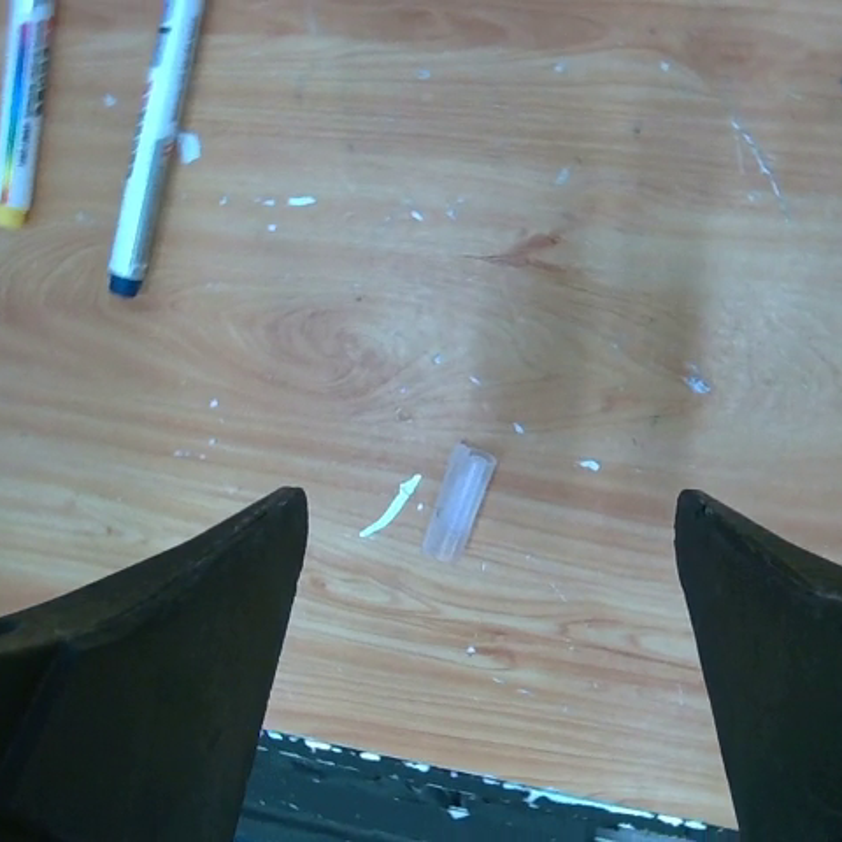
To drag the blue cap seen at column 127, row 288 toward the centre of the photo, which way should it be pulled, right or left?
Right
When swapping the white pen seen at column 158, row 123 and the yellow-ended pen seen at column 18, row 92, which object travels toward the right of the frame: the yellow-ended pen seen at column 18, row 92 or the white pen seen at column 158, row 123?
The yellow-ended pen
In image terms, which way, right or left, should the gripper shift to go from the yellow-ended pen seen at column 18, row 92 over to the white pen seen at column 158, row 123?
Right
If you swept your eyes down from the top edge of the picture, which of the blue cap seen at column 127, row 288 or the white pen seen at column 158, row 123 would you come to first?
The white pen
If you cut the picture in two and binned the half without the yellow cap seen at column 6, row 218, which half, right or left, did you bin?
Right
